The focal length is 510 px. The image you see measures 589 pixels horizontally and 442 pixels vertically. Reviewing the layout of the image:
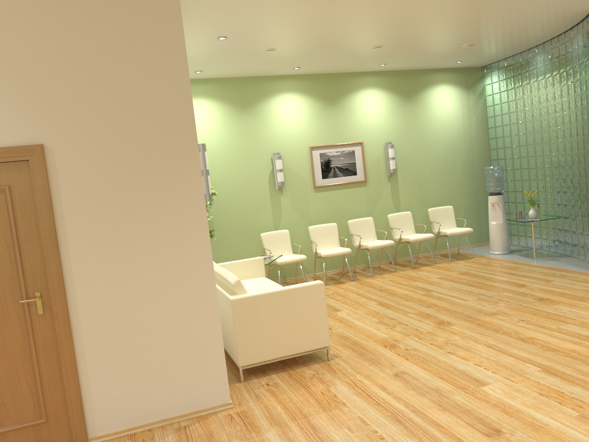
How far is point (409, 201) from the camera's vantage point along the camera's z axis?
9.14 m

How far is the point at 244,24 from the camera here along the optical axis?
5.34 meters

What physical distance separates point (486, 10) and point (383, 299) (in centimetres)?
367

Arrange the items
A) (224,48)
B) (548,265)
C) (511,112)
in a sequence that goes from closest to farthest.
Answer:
(224,48) < (548,265) < (511,112)

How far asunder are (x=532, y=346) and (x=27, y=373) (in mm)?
4048

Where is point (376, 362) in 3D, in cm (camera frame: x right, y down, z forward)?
(73, 126, 454)

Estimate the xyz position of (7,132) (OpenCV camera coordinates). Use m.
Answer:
(-1.89, -0.58, 3.35)

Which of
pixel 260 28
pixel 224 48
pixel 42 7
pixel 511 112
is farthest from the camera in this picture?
pixel 511 112

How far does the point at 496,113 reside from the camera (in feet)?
30.8

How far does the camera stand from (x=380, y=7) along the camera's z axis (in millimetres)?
5296

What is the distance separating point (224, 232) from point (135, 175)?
14.5 feet

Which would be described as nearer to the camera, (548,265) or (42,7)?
(42,7)

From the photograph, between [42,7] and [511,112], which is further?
[511,112]

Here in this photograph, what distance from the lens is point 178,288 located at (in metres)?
3.77

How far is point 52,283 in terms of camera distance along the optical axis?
3470 mm

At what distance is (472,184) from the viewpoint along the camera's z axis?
377 inches

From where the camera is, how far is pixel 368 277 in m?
8.10

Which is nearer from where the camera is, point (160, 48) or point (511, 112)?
point (160, 48)

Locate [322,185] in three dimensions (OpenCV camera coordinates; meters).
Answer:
(0.48, -0.59, 8.54)

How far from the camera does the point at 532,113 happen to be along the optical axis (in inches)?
334

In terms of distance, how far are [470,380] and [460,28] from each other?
4.55m

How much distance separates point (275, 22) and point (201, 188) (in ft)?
8.22

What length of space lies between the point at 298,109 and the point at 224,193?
1.85 metres
